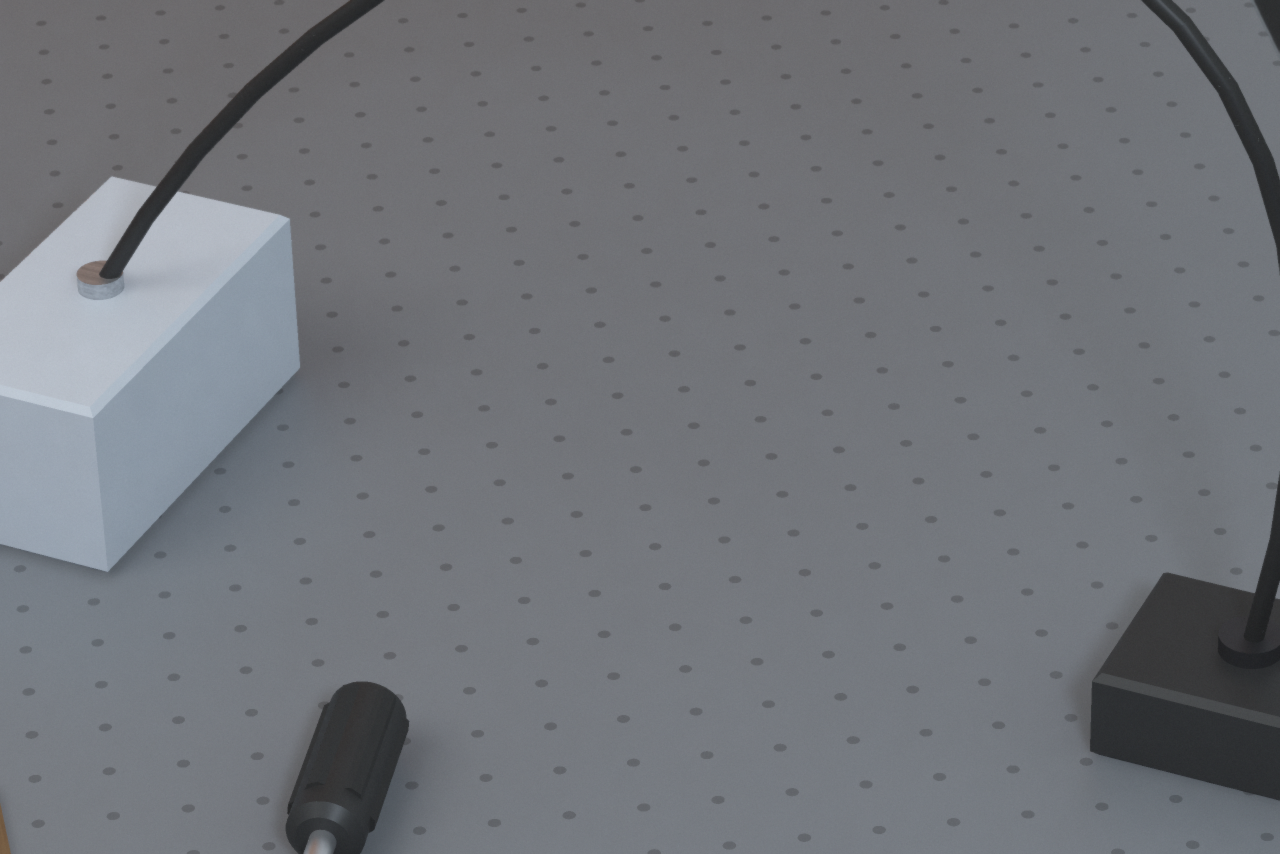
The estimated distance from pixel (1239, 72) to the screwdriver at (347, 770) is 1.6 ft.
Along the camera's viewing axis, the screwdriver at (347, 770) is 4.5 ft out.
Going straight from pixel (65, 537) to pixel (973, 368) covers 0.9 ft.
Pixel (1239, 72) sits 5.6 ft from the camera.
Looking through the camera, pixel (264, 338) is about 5.0 ft away.
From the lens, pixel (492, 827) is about 4.5 ft away.
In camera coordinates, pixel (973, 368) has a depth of 5.1 ft.
